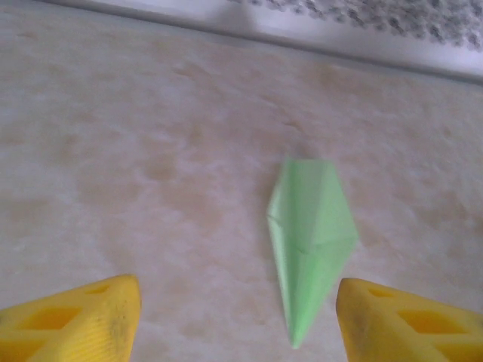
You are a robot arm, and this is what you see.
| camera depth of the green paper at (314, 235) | 342 millimetres |
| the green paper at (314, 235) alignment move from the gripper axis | right 87 millimetres, then down 132 millimetres |
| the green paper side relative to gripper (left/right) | right |
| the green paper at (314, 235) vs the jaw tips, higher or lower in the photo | higher |
